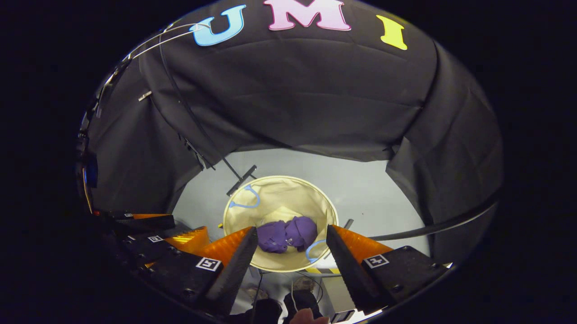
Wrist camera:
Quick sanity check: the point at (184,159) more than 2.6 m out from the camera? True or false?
False

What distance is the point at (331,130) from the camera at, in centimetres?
Approximately 92 cm

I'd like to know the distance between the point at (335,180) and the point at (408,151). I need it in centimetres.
Approximately 64 cm

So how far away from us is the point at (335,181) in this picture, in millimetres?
Approximately 998 mm

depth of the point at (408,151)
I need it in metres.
Approximately 0.81 m

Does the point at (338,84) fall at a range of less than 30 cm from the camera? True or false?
False

